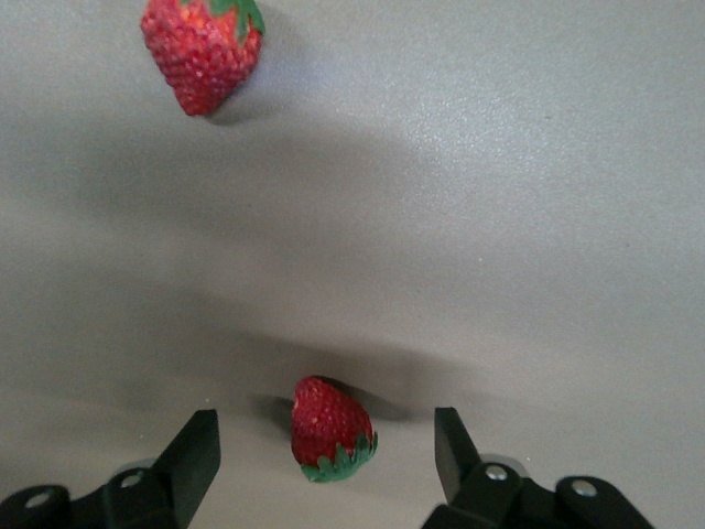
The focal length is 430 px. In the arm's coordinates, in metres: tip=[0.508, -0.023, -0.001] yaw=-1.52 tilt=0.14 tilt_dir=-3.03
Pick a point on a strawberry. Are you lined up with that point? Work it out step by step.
Strawberry: at (204, 43)
Spot straight below the gripper: (327, 421)
Error right in the image: about -0.029 m
Error up in the image: about 0.130 m
Image right, in the arm's axes = (cos(yaw), sin(yaw)) = (cos(-1.52), sin(-1.52)) = (0.051, -0.999)
Image up, in the arm's axes = (-sin(yaw), cos(yaw)) = (0.999, 0.051)
Move = error right * image right + error up * image up = -0.029 * (0.051, -0.999) + 0.130 * (0.999, 0.051) = (0.128, 0.036) m
Target = tip + move = (0.508, -0.023) + (0.128, 0.036) = (0.636, 0.013) m
Distance to move = sqrt(0.128^2 + 0.036^2) = 0.133 m
Lined up (within 0.02 m)? 0.133 >= 0.02, so no
